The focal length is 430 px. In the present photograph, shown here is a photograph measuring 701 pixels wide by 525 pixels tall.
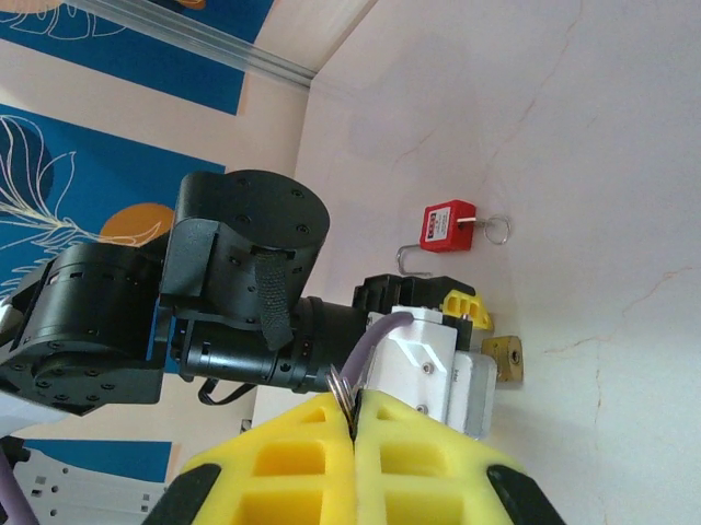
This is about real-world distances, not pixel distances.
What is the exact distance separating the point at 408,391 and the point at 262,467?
150mm

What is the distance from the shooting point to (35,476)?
374mm

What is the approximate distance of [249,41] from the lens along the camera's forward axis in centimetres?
84.7

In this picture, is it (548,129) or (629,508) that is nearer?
(629,508)

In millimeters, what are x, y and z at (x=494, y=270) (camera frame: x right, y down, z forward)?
(109, 6, 321)

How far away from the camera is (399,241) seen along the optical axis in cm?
45.4

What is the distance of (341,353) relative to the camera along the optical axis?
9.92 inches

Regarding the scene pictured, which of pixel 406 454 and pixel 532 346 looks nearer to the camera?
pixel 406 454

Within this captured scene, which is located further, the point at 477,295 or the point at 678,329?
the point at 477,295

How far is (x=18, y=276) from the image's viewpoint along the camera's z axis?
27.67 inches

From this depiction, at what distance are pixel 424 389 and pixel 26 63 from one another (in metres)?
0.874

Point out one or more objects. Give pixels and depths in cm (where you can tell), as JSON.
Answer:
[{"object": "wire ring", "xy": [500, 229]}, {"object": "small red padlock", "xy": [449, 228], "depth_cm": 34.6}, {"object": "brass padlock", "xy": [507, 359], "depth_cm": 28.1}, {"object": "key", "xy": [347, 386]}]

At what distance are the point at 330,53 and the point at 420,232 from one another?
566 mm

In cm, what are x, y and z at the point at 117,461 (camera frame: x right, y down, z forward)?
(-40.4, 34.9, 74.7)

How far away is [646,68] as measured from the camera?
0.802ft

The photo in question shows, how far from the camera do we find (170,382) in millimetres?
791

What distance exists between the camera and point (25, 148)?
71.7 centimetres

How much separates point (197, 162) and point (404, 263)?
566 millimetres
